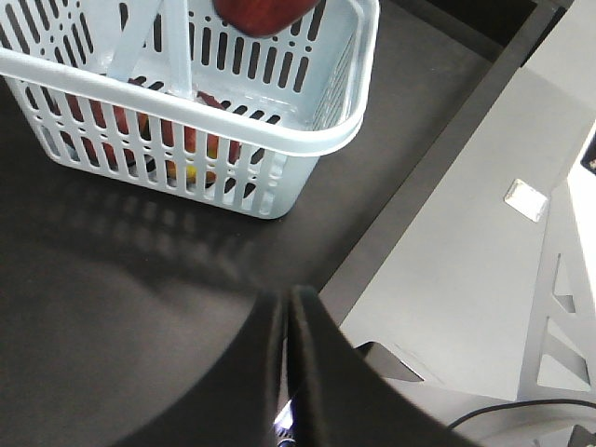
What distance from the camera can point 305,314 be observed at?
0.10m

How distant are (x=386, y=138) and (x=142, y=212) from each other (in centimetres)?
26.5

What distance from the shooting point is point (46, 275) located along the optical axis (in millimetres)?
355

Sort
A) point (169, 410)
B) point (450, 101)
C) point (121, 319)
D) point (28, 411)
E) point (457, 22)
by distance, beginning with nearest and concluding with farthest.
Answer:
point (169, 410) < point (28, 411) < point (121, 319) < point (450, 101) < point (457, 22)

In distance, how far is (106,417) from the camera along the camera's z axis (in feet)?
1.03

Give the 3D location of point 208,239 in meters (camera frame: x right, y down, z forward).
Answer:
(-0.068, 0.030, 0.396)

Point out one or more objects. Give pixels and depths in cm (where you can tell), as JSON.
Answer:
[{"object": "basket", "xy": [306, 140], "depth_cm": 28.3}, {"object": "grey ledge", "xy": [485, 269]}]

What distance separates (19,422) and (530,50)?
22.64 inches

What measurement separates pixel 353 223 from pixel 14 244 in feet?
0.93

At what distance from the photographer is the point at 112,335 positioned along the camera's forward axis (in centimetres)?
34.2

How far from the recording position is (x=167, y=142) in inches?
13.39

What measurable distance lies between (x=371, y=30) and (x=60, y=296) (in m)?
0.31

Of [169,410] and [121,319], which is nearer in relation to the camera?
[169,410]

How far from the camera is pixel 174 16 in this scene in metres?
0.23

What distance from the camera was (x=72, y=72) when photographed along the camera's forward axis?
27.1 cm

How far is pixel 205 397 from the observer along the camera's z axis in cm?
7.0

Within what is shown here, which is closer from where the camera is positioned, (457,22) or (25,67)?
(25,67)

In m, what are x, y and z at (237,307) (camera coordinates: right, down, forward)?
(-0.040, 0.083, 0.370)
